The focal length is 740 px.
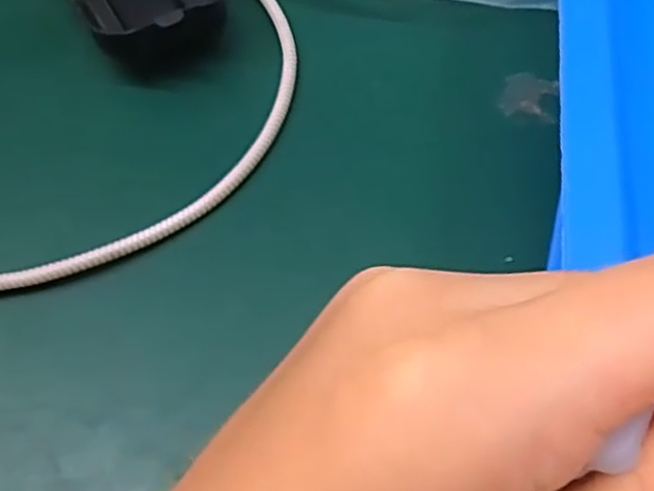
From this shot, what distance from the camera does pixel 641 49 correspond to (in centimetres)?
22.3

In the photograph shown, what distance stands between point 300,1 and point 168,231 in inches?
4.30

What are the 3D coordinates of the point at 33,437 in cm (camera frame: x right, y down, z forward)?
(-7.9, 5.2, 20.8)

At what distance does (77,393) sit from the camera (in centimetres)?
22.2

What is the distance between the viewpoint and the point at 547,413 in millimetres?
86

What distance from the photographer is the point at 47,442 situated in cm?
20.8

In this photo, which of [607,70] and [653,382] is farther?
[607,70]

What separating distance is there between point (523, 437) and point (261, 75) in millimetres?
211

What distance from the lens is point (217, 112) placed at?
267 millimetres

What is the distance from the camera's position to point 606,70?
18.5cm

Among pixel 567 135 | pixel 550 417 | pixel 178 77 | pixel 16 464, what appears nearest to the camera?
pixel 550 417

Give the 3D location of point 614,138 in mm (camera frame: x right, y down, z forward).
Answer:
(70, -26, 174)

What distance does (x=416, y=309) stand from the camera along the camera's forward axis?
0.10 metres

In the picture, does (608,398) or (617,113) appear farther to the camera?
(617,113)

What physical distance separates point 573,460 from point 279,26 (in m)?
0.23

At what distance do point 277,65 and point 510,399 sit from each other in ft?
0.69

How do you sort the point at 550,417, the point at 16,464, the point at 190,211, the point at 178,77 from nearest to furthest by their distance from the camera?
the point at 550,417 < the point at 16,464 < the point at 190,211 < the point at 178,77

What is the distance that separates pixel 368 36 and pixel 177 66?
74mm

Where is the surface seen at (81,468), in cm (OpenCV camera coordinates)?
(-6.6, 6.0, 20.8)

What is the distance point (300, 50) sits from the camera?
276 millimetres

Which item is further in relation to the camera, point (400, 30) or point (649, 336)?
point (400, 30)

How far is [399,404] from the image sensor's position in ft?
0.29

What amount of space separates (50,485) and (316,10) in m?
0.19
